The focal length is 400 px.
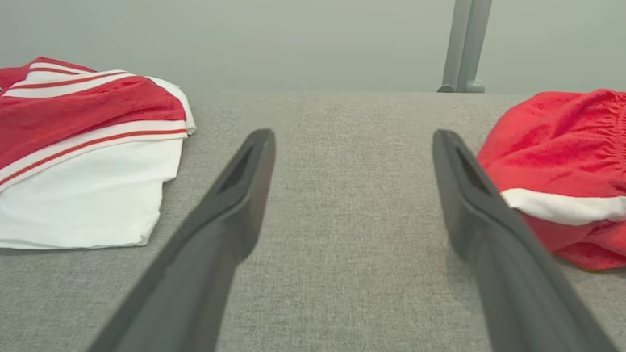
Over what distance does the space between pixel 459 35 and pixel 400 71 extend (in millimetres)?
116

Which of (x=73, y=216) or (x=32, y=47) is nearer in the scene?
(x=73, y=216)

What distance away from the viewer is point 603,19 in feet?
2.012

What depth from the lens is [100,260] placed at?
0.249m

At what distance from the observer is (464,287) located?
0.227 m

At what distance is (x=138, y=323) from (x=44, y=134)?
0.286 m

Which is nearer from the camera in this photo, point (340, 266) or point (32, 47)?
point (340, 266)

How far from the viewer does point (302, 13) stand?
61.3cm

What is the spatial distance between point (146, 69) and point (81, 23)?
0.118 metres

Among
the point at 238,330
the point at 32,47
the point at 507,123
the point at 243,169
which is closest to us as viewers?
the point at 243,169

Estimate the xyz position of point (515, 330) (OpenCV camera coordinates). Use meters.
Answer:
(0.032, 0.024, 0.063)

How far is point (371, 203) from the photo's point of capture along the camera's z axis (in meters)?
0.280

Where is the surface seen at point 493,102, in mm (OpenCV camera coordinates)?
(193, -78, 402)

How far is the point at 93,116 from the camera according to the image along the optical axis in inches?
11.83

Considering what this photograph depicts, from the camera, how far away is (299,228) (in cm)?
26.3

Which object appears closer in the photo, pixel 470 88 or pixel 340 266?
pixel 340 266

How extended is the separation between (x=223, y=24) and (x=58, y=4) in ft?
0.838

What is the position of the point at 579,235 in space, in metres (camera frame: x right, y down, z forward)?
(0.147, 0.033, 0.211)

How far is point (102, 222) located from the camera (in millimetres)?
265

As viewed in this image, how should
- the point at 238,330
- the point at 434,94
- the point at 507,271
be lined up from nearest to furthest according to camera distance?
the point at 507,271 < the point at 238,330 < the point at 434,94

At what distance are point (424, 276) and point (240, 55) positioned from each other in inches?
20.90

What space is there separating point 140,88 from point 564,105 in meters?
0.314

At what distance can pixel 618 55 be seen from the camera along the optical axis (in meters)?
0.649
